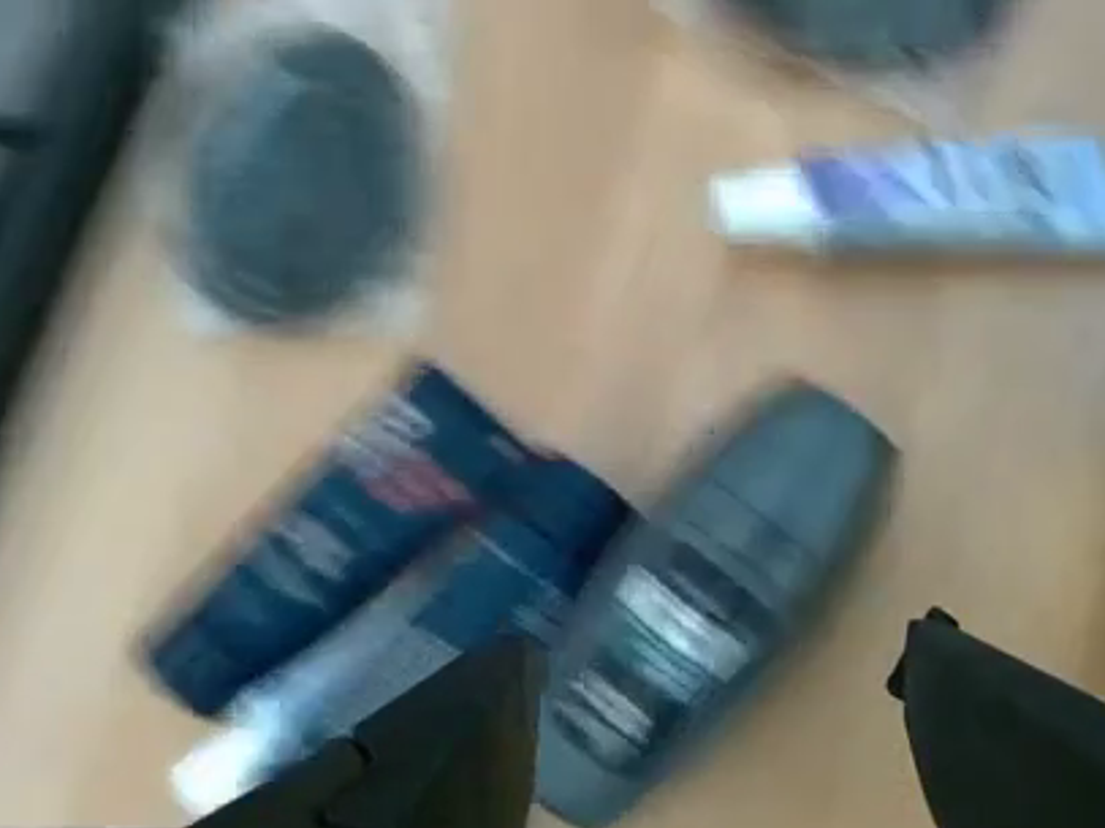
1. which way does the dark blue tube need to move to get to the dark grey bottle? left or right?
right
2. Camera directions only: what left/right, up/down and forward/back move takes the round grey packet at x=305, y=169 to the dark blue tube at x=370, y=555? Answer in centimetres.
3.1 cm right / 11.0 cm down / 3.8 cm back
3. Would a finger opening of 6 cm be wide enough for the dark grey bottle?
yes
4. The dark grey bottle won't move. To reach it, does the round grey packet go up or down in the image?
down
